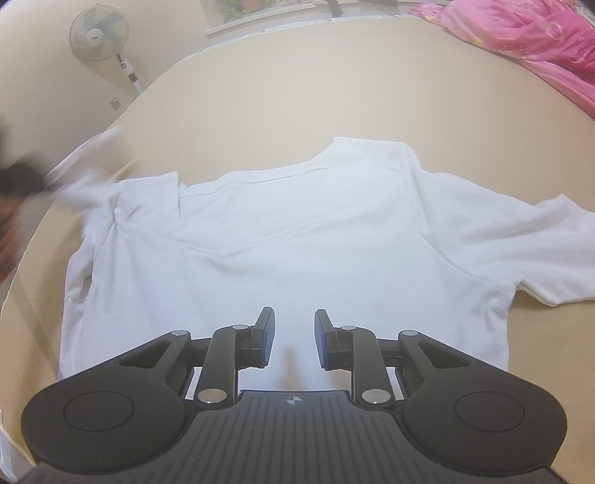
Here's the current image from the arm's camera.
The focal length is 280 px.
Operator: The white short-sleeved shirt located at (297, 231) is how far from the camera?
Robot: 10.6 in
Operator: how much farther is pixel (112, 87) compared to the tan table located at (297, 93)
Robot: 40.1 in
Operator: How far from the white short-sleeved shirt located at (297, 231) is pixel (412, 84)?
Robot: 16.2 in
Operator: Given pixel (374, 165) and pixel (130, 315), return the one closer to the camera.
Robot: Pixel (130, 315)
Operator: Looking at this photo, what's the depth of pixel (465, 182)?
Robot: 9.4 in
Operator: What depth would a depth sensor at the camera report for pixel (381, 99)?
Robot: 16.4 in
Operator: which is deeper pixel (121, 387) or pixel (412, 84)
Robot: Pixel (412, 84)
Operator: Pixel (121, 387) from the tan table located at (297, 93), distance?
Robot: 21.7 in
